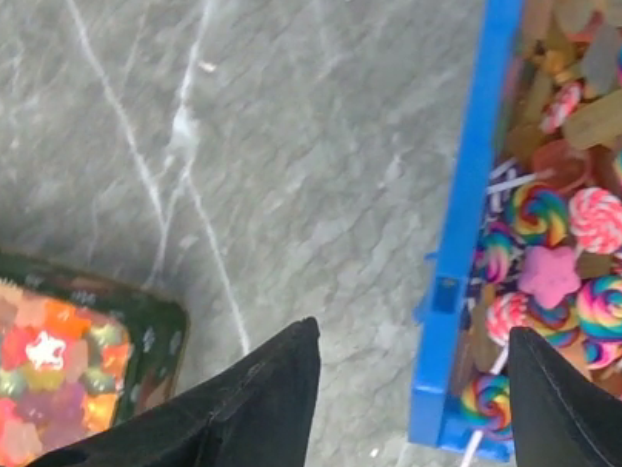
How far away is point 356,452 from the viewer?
322mm

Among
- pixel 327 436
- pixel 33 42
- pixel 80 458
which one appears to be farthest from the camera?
pixel 33 42

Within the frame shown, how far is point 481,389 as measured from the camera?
0.828 ft

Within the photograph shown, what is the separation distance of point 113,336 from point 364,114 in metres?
0.16

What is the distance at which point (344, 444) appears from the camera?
32.3 cm

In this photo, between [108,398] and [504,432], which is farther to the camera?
[108,398]

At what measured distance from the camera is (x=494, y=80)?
0.20m

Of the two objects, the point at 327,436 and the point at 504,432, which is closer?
the point at 504,432

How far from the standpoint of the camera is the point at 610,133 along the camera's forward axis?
9.03 inches

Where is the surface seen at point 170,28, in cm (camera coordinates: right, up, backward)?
(-6.6, 9.8, -34.2)

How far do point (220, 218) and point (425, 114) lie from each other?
0.362 feet

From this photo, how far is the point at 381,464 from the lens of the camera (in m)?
0.32

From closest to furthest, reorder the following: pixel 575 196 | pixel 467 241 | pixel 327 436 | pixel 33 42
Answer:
pixel 467 241 < pixel 575 196 < pixel 327 436 < pixel 33 42

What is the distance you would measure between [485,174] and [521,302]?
0.07 metres

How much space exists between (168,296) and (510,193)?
178 millimetres

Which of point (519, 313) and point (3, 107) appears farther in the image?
point (3, 107)

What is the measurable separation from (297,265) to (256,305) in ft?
0.09

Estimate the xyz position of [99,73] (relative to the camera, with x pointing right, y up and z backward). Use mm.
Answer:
(-100, 78, -351)

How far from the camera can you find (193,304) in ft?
1.12

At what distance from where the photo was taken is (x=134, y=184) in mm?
347

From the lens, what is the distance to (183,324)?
1.099 feet

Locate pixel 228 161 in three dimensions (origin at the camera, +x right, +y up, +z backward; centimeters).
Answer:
(-3.8, 3.5, -33.6)

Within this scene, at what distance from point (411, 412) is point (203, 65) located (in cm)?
20.0
